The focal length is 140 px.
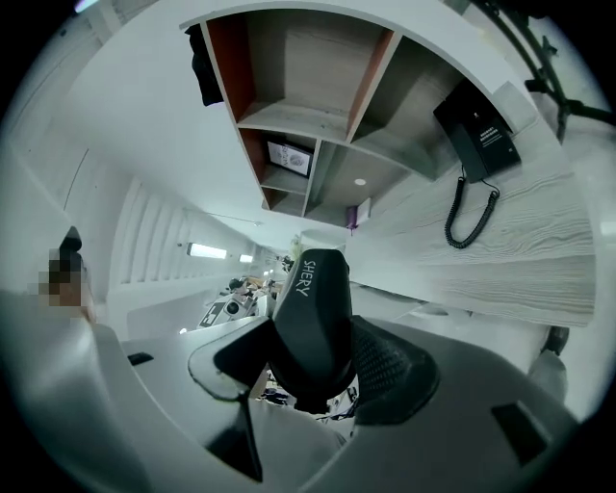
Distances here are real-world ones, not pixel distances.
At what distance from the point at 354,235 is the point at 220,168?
90.6 cm

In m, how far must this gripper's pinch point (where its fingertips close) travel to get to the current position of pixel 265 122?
0.406

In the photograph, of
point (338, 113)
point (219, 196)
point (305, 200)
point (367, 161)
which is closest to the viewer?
point (338, 113)

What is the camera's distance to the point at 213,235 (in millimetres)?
2873

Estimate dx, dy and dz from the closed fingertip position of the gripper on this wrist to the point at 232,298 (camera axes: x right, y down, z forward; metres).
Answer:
(-0.108, 0.024, 0.091)

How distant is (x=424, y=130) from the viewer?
273 millimetres

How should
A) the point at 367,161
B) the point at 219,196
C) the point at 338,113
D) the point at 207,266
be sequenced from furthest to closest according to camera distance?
the point at 207,266 > the point at 219,196 > the point at 367,161 > the point at 338,113

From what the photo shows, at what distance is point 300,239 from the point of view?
152.8cm

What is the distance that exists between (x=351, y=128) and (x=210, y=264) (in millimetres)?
3613

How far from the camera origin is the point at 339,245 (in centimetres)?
209.6

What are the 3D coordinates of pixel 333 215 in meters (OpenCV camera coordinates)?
(0.160, -0.207, 0.934)

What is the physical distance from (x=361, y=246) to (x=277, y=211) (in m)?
0.552

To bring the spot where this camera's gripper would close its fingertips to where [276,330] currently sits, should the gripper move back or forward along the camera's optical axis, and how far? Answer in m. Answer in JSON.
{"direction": "back", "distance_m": 0.022}

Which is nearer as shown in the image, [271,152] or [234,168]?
[271,152]

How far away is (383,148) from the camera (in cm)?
30.5

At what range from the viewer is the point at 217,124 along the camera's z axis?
1.284 feet

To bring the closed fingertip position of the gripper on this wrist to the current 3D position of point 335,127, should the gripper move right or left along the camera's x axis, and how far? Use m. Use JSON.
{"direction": "right", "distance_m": 0.072}

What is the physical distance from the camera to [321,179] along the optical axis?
2.176ft

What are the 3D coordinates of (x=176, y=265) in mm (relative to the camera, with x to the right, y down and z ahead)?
(-2161, 304, 1878)

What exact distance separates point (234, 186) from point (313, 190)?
57.3cm

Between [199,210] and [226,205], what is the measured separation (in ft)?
2.641

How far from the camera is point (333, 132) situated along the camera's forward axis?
0.965ft

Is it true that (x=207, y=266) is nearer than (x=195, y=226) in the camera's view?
No

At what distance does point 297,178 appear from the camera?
604 millimetres

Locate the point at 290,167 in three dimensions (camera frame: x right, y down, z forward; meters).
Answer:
(-0.081, -0.341, 0.575)

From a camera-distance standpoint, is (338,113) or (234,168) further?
(234,168)

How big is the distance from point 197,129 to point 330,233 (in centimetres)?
147.8
